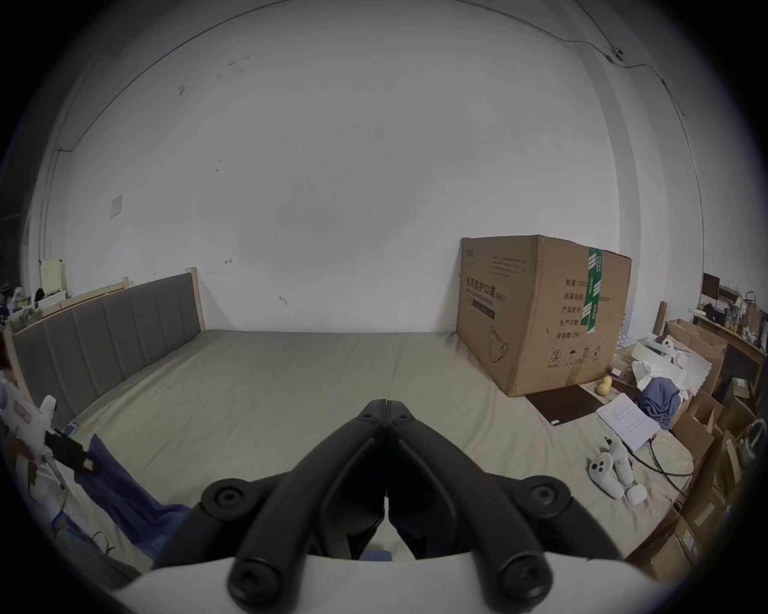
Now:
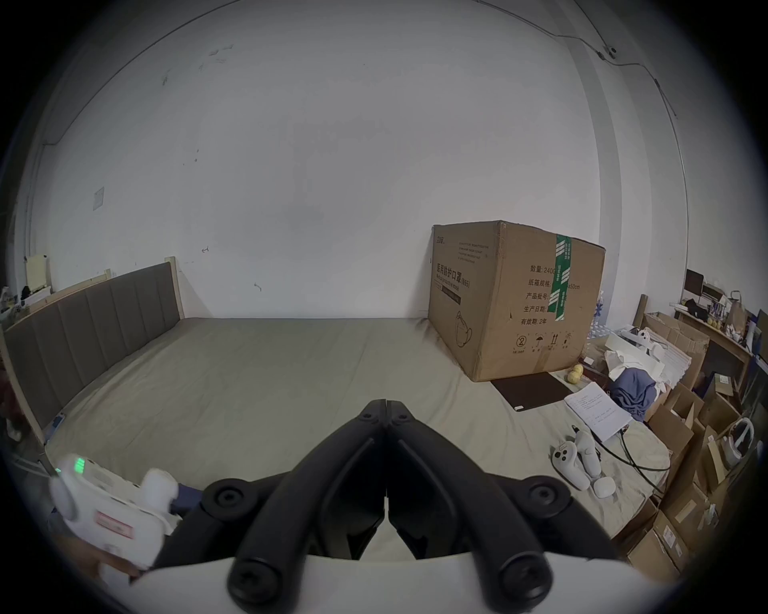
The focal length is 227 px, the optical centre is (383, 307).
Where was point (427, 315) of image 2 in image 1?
[456, 329]
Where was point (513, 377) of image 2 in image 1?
[546, 391]
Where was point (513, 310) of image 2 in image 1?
[549, 325]
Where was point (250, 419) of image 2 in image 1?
[283, 440]
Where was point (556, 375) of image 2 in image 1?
[586, 387]
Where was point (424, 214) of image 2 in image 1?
[449, 228]
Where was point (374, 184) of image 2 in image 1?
[401, 197]
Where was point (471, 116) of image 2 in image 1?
[493, 127]
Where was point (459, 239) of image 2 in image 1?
[491, 253]
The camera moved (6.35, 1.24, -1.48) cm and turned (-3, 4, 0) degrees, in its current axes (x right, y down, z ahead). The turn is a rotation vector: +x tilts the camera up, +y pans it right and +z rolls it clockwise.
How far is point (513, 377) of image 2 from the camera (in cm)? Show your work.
Same point in image 1: (546, 391)
Lens distortion: too large to triangulate
Depth by eye ~ 67.8 cm
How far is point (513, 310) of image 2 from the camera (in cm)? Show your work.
Same point in image 1: (549, 325)
Lens distortion: too large to triangulate
Depth by eye ~ 60.1 cm
